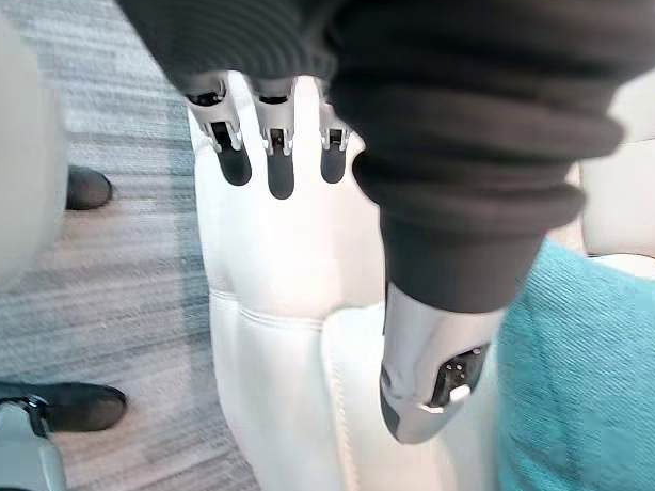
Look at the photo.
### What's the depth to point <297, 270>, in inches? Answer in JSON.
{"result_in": 9.8}

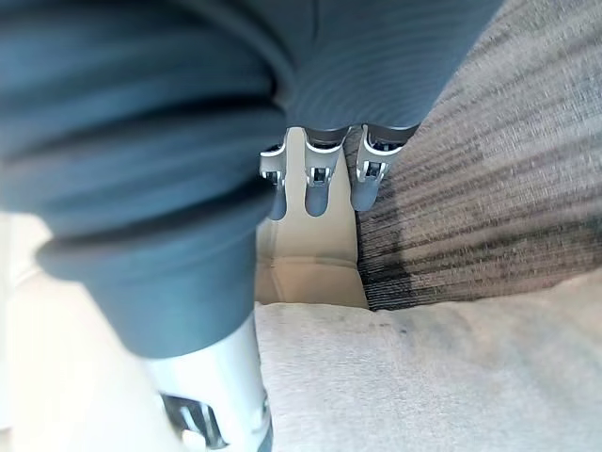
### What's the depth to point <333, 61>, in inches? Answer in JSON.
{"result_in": 2.5}

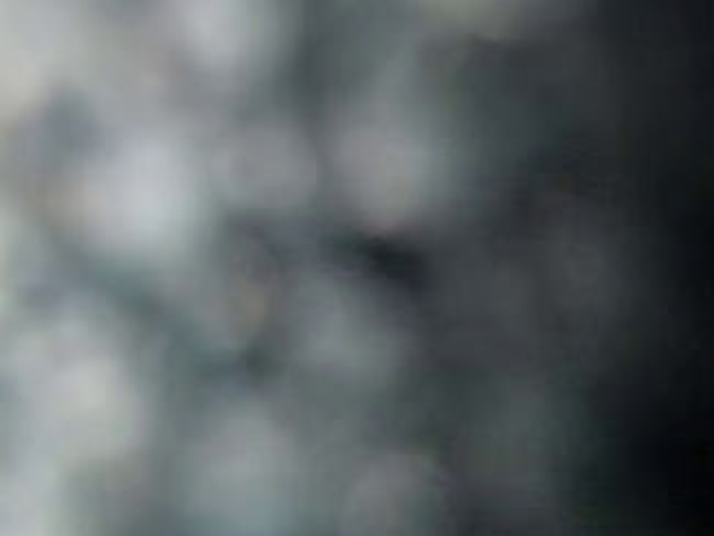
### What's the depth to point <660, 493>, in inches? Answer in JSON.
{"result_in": 1.0}

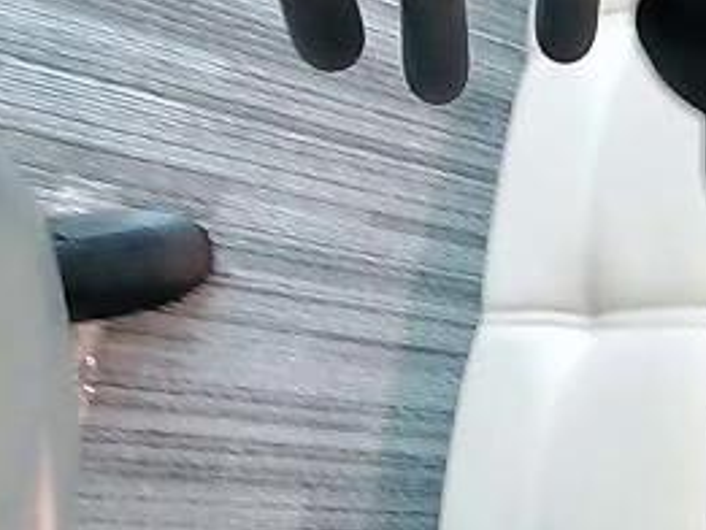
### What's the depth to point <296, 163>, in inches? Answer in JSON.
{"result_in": 24.7}

